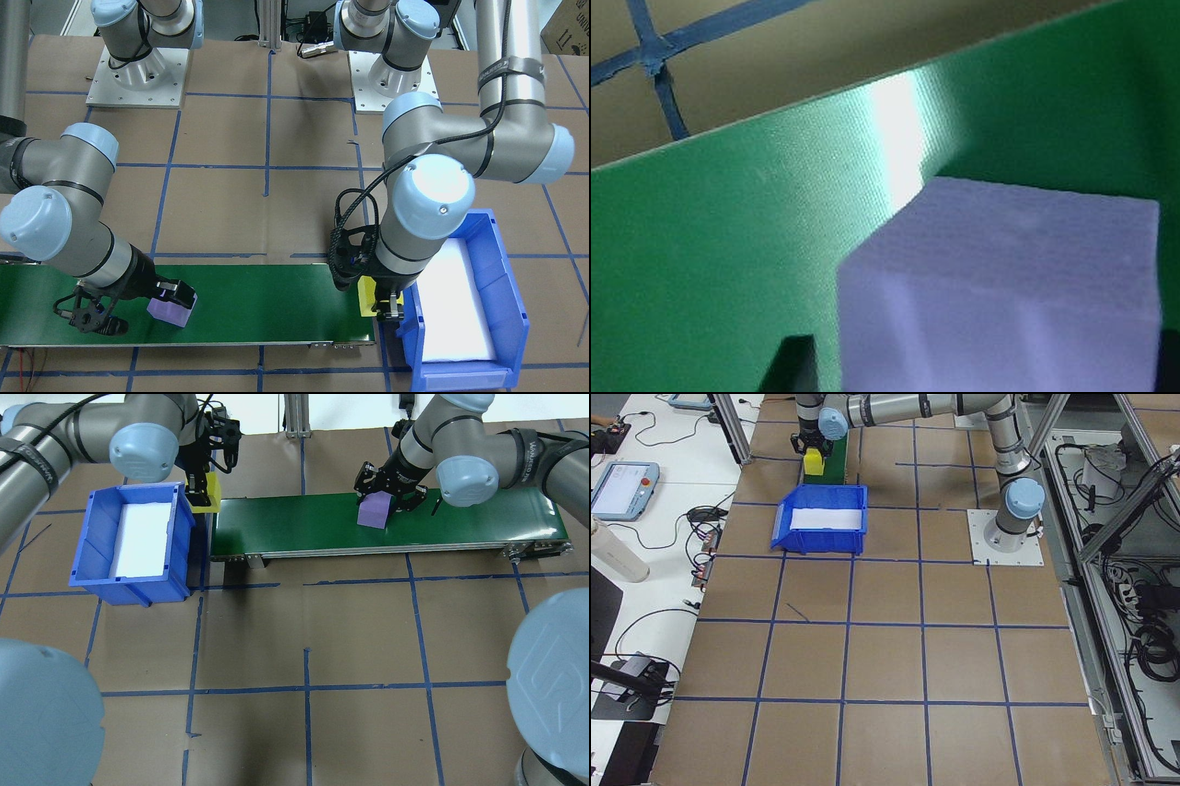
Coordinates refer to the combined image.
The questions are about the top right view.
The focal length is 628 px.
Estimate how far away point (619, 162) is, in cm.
21.1
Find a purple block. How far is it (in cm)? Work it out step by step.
Location: (1004, 318)
Endpoints: (838, 315), (1162, 315)
Size in pixels = 1162 − 838 = 324 px
Physical size ≈ 6.6 cm
Depth = focal length × physical size / size in pixels = 628 × 6.6 / 324 = 12.8 cm
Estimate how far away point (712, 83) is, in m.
0.277
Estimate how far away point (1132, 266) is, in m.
0.131
